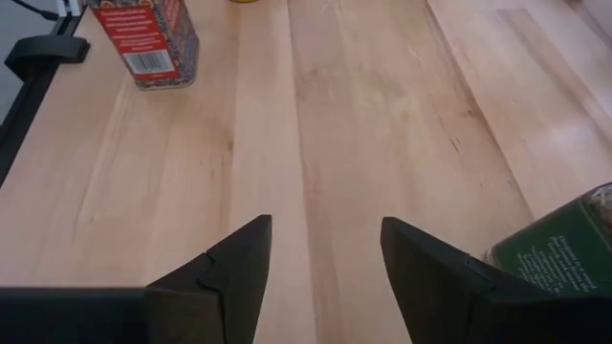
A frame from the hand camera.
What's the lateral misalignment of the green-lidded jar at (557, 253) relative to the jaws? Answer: right by 0.09 m
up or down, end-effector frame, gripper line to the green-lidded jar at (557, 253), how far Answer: down by 0.02 m
